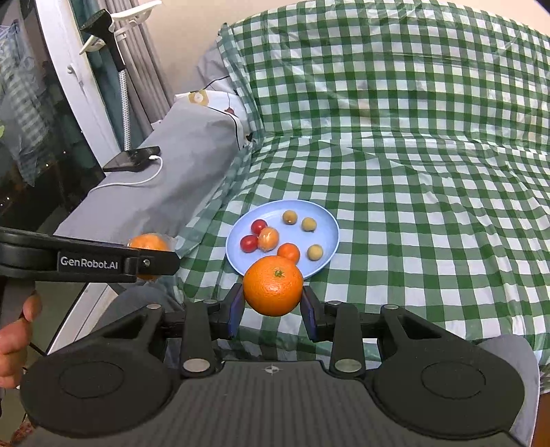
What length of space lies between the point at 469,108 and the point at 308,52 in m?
0.511

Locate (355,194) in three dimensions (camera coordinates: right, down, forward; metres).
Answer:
(0.175, -0.075, 0.520)

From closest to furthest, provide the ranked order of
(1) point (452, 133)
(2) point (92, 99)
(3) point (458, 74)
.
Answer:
(3) point (458, 74) → (1) point (452, 133) → (2) point (92, 99)

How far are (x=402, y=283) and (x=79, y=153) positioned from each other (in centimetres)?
132.7

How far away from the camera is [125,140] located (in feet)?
2.510

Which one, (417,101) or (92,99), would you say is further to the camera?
(92,99)

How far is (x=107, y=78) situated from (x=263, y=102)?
2.178 ft

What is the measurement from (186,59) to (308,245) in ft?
3.301

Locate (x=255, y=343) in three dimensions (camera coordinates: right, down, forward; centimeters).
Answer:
(-2.6, 16.6, 34.9)

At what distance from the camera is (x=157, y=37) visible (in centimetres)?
83.5

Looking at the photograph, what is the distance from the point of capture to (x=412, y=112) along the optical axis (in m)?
0.617

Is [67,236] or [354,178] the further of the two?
[354,178]

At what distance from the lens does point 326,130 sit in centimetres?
72.2

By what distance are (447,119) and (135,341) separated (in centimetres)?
84.4

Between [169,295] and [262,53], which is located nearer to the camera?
[169,295]

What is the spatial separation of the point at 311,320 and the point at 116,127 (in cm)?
114.8

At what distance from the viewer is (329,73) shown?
24.76 inches

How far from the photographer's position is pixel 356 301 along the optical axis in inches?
13.61

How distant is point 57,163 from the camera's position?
2.830ft

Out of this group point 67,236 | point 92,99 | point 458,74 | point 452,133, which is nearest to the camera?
point 67,236

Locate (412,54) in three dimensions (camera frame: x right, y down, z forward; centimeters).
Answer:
(39.0, -49.0, 51.5)

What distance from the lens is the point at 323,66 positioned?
623 millimetres

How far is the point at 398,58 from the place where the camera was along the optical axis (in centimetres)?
53.7
